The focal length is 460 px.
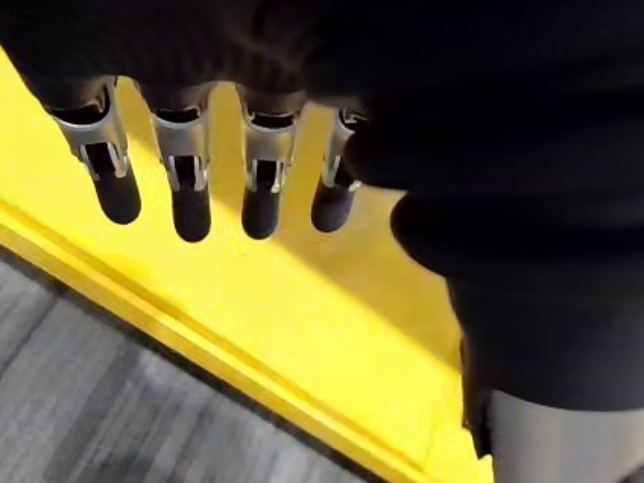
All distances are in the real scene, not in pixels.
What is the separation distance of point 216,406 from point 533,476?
1.839 feet

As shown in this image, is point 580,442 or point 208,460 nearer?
point 580,442

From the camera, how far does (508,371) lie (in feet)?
0.253

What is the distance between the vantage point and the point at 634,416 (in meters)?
0.074

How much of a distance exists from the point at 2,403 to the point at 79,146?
497mm

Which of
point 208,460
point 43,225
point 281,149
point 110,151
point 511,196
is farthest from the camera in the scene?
point 208,460

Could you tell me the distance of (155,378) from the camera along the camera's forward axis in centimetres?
56.4

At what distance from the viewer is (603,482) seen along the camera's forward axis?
84 millimetres

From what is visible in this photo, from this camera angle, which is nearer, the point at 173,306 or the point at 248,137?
the point at 248,137

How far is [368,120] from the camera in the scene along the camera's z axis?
68mm

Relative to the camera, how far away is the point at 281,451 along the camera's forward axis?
0.611m

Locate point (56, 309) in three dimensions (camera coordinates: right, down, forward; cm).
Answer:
(-32.7, 8.3, 53.7)

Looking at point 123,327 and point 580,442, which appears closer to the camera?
point 580,442

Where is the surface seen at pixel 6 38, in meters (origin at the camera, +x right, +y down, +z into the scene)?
(-0.055, -0.035, 0.081)

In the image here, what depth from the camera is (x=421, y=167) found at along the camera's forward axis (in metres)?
0.064

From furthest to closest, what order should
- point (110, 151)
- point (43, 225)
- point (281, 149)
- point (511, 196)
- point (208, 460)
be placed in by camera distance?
point (208, 460), point (43, 225), point (281, 149), point (110, 151), point (511, 196)

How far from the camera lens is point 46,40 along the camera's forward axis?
0.258ft

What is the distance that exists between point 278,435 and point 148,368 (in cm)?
20.4

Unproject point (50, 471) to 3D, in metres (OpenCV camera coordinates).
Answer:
(-0.305, 0.258, 0.470)

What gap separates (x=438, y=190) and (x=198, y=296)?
1.252ft

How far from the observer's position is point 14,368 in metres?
0.491

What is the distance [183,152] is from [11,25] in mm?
73

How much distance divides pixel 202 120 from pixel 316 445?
0.597m
